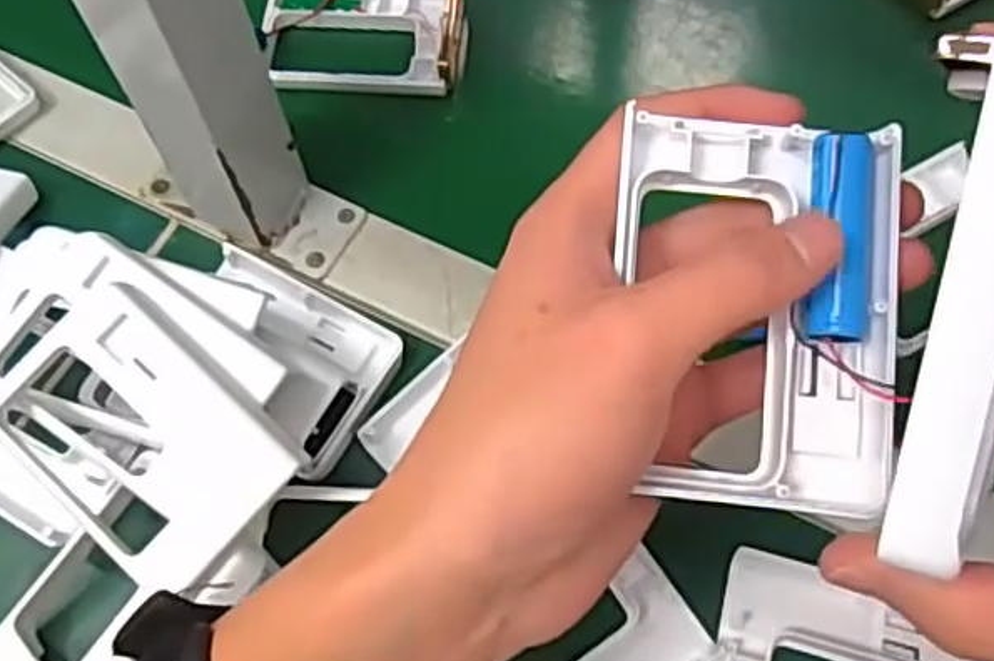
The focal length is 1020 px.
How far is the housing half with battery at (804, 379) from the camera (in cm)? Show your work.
Edge pixels: (756, 125), (756, 509)
Actual size: about 9.1 cm
Size in the image = 509 - 125 = 384 px
Distance from the camera = focal length * actual size / size in the image = 1020 * 9.1 / 384 = 24.2 cm
